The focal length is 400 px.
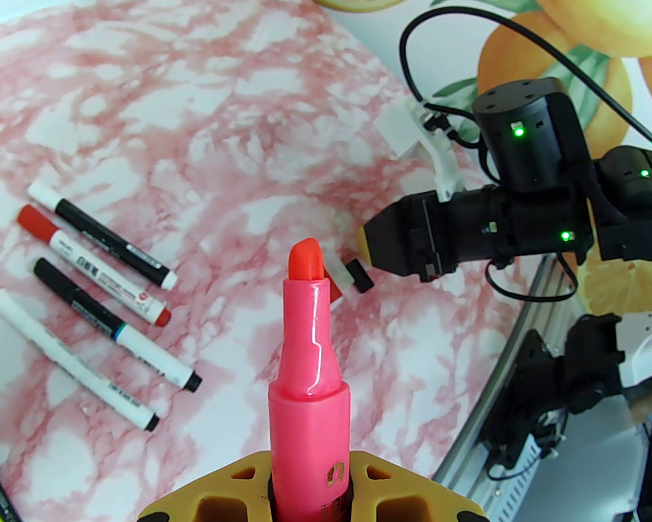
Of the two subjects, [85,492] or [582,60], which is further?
[582,60]

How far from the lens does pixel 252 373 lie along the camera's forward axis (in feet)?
0.939

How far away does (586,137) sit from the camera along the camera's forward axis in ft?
1.664

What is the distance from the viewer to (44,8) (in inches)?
12.92

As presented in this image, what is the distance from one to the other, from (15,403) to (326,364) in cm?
24.5

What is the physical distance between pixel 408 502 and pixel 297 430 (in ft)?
0.098

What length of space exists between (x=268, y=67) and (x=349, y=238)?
0.249 m

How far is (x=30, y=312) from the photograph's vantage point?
0.218m

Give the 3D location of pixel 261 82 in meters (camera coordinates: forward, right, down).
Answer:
(0.439, -0.075, -0.212)

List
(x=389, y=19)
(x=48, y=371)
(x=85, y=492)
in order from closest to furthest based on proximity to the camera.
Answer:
(x=85, y=492) < (x=48, y=371) < (x=389, y=19)

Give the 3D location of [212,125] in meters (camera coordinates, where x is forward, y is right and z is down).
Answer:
(0.373, -0.111, -0.135)

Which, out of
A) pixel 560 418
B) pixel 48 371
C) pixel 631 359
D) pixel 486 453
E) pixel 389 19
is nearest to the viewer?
pixel 48 371

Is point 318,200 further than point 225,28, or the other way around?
point 225,28

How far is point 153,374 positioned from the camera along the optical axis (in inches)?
9.76

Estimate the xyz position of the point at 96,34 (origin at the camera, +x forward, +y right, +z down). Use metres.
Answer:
(0.350, -0.265, -0.269)

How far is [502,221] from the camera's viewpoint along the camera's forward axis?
0.266 metres

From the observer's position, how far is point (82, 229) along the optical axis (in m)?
0.253

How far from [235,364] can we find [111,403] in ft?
0.321

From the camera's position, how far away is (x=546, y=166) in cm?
22.0

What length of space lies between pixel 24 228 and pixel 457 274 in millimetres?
444

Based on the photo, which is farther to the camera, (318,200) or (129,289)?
(318,200)

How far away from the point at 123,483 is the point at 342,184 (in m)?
0.348

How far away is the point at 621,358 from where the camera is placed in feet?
0.950
